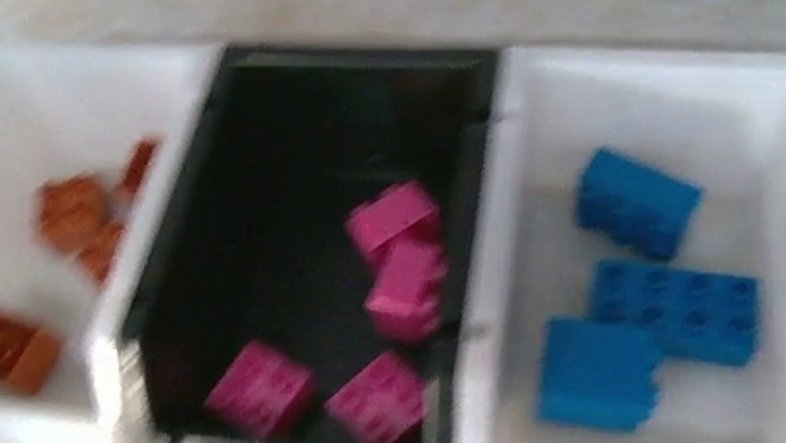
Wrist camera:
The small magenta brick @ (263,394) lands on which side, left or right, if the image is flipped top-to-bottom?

left

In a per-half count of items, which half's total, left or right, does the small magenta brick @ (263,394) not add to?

right

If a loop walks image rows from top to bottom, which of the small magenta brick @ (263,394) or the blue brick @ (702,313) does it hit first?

the blue brick

